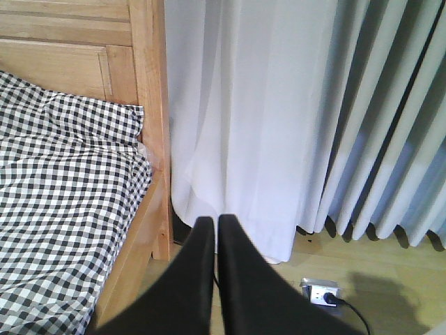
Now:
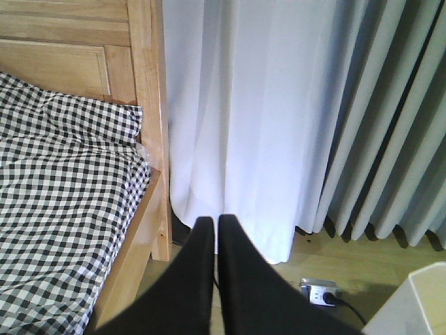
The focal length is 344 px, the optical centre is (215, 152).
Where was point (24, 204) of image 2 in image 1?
[26, 203]
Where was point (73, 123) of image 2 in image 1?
[75, 122]
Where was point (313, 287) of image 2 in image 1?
[314, 287]
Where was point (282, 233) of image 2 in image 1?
[283, 233]
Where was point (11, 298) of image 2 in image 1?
[13, 296]
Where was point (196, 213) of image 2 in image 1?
[197, 212]
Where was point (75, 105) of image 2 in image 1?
[77, 105]
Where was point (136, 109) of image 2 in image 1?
[138, 109]
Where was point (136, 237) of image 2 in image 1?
[137, 237]
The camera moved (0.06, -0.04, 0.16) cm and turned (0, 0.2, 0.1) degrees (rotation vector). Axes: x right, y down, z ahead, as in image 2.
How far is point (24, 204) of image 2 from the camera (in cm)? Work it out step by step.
In image 1: (26, 203)
Lens distortion: small
Without the rotation = (26, 203) rotated by (0, -0.2, -0.1) degrees = (25, 203)
Disparity in x = 25 - 24 = 1 px, too small to triangulate
Estimated depth ≈ 68.1 cm
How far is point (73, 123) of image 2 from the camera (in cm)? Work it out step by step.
In image 1: (75, 122)
Lens distortion: small
Without the rotation = (75, 122) rotated by (0, -0.2, -0.1) degrees = (74, 122)
Disparity in x = 74 - 73 = 1 px, too small to triangulate
Estimated depth ≈ 85.0 cm
